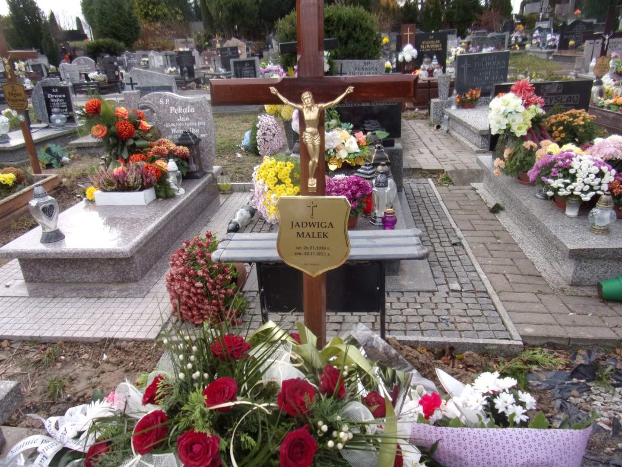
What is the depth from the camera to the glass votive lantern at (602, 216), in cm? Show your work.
Edge pixels: (611, 194), (592, 232)
Physical size across the line of sight ≈ 22.7 cm
Size in the image = √((611 − 592)² + (232 − 194)²) = 42 px
Focal length ≈ 430 px
Distance from the camera = focal length × physical size / size in the image = 430 × 22.7 / 42 = 232.4 cm
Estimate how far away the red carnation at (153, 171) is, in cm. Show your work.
Edge pixels: (144, 164), (160, 177)
Physical size across the line of sight ≈ 16.5 cm
Size in the image = √((160 − 144)² + (177 − 164)²) = 21 px
Distance from the camera = focal length × physical size / size in the image = 430 × 16.5 / 21 = 337.9 cm
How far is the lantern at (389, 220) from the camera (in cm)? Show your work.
Edge pixels: (389, 208), (389, 229)
Physical size across the line of sight ≈ 12.9 cm
Size in the image = 229 − 208 = 21 px
Distance from the camera = focal length × physical size / size in the image = 430 × 12.9 / 21 = 264.1 cm
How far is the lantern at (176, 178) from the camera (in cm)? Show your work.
Edge pixels: (171, 157), (178, 195)
Physical size across the line of sight ≈ 29.5 cm
Size in the image = √((178 − 171)² + (195 − 157)²) = 39 px
Distance from the camera = focal length × physical size / size in the image = 430 × 29.5 / 39 = 325.3 cm
